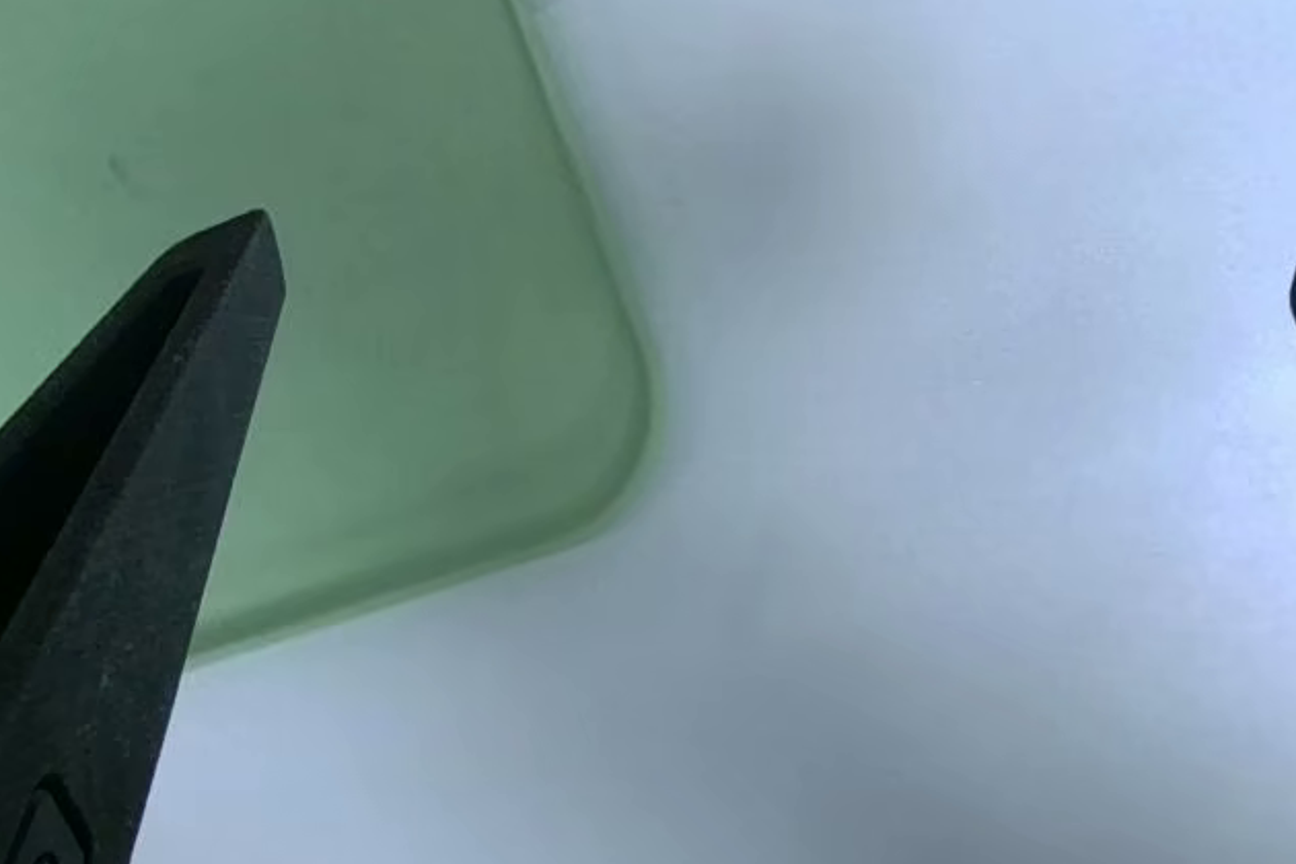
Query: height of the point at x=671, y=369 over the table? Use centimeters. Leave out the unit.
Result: 0.0
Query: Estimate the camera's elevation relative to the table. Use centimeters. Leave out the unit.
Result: 28.3
